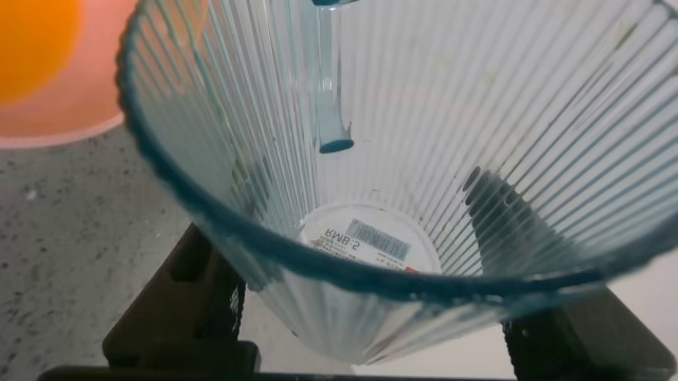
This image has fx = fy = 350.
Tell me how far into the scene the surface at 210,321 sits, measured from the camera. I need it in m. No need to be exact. 0.07 metres
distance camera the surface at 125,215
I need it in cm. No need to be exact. 20 centimetres
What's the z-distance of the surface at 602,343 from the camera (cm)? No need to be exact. 7 centimetres
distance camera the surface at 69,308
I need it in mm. 166 millimetres
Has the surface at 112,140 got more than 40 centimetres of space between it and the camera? nope
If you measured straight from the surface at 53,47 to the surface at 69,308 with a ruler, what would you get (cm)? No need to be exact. 12 centimetres
